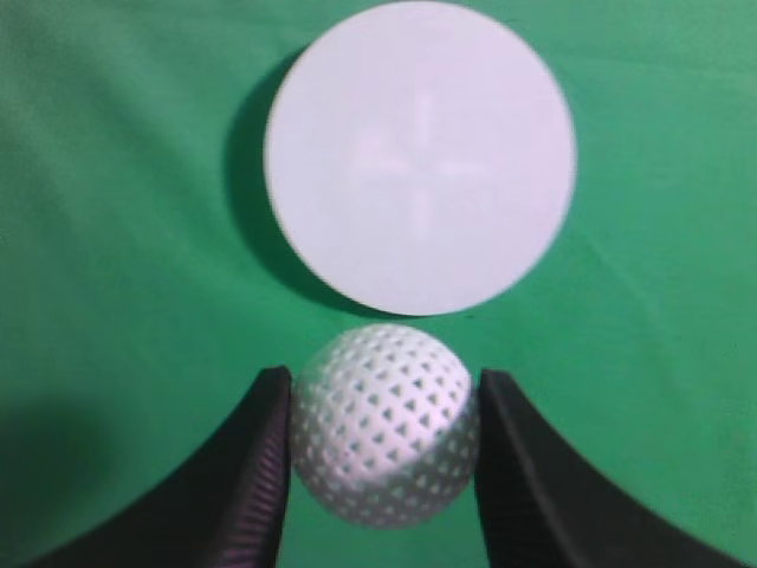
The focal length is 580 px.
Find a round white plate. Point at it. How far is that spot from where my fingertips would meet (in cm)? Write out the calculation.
Where the fingertips would meet: pixel (389, 416), depth ≈ 12.0 cm
Round white plate: pixel (421, 141), depth ≈ 23.1 cm
Ahead = object depth - fingertip depth = 23.1 - 12.0 = 11.1 cm
Right of the fingertips ≈ 1.5 cm
Down from the fingertips ≈ -8.0 cm
Straight-line distance = sqrt(ahead^2 + right^2 + down^2) = sqrt(11.1^2 + 1.5^2 + (-8.0)^2) = 13.8 cm
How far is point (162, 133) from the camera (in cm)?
24.8
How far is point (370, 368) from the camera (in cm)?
10.6
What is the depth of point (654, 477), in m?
0.244
